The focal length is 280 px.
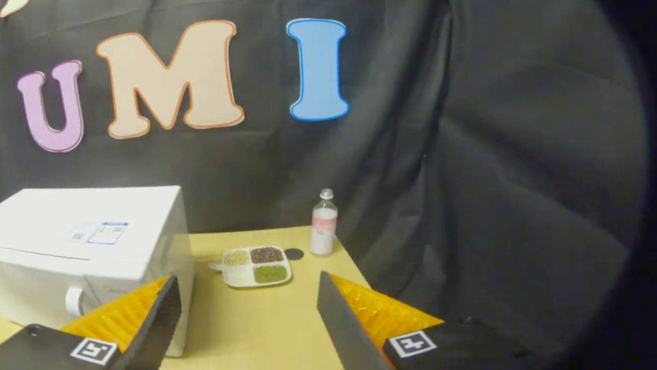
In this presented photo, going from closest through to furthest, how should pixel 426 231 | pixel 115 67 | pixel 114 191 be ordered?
pixel 114 191, pixel 115 67, pixel 426 231

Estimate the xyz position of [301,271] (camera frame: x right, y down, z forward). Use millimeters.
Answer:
(-52, 226, 598)

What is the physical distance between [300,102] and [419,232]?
61.2 cm

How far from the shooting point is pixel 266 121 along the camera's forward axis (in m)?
0.629

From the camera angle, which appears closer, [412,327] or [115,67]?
[412,327]

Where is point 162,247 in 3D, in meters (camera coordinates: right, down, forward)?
(-0.219, 0.103, 0.310)

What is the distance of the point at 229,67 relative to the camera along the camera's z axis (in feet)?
1.777

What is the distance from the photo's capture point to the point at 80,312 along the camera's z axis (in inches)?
7.18

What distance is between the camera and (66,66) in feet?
1.254

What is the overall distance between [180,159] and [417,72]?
70.4cm

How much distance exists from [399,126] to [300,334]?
634mm

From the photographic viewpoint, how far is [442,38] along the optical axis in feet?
2.130

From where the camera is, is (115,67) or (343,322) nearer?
(343,322)

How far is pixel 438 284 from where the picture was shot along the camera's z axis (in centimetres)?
84.0

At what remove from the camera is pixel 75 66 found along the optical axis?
39.4 cm

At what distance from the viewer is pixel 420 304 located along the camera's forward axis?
90.2cm

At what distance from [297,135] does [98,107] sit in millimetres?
535

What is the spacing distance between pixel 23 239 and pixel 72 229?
99 millimetres

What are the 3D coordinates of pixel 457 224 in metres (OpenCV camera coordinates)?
(0.410, 0.138, 0.762)

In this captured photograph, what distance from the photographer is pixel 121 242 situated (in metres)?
0.265

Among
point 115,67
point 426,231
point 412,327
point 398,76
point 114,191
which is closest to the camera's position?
point 412,327

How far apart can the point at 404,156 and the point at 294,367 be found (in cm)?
66.5

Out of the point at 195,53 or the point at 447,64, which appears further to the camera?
the point at 447,64
